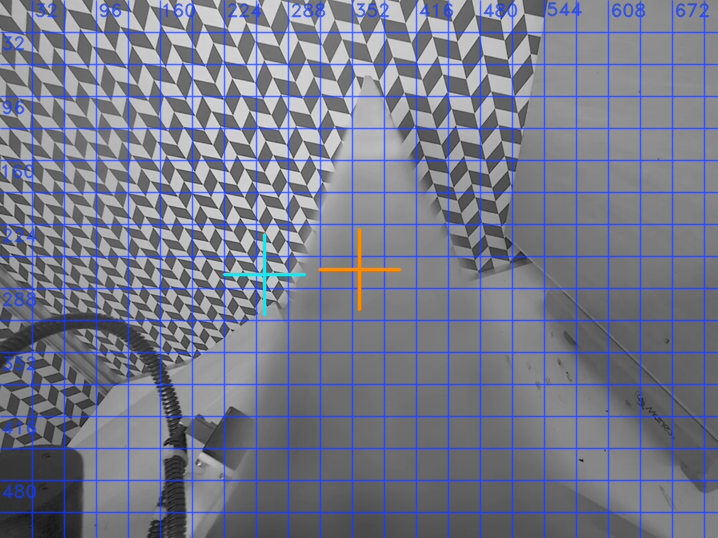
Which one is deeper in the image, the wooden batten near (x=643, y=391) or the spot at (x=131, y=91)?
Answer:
The spot at (x=131, y=91).
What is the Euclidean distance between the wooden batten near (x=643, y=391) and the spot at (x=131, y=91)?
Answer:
Approximately 65.0cm.
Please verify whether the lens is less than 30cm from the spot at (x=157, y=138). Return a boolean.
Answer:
False
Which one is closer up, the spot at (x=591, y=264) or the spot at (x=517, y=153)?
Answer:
The spot at (x=591, y=264).
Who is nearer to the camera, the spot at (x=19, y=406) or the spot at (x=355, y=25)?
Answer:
The spot at (x=355, y=25).
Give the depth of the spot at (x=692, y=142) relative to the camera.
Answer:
Approximately 25.1cm.
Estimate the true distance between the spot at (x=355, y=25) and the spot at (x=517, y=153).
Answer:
Approximately 25.9cm.
